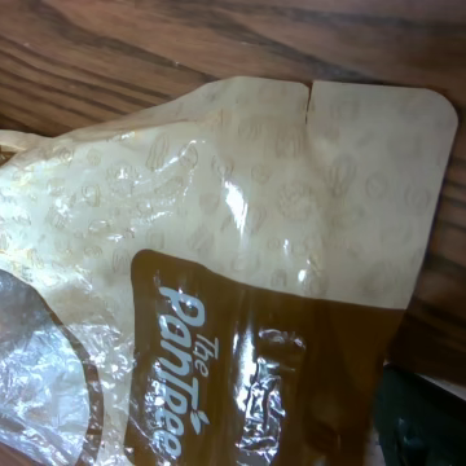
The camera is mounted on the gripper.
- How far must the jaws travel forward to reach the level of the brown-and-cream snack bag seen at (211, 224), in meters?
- 0.018 m
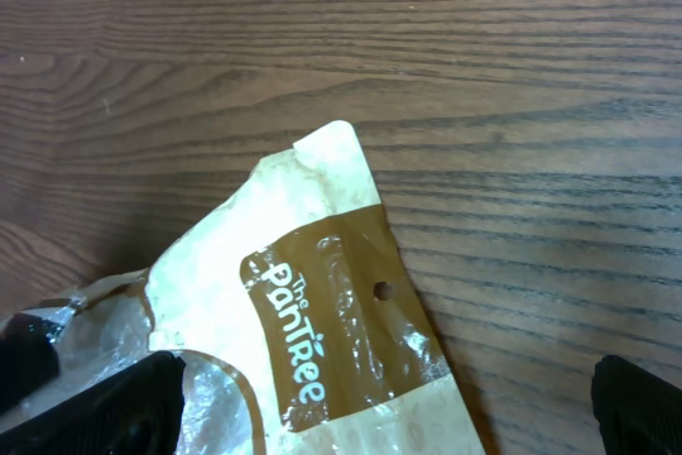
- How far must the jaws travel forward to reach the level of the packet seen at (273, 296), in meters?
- 0.058 m
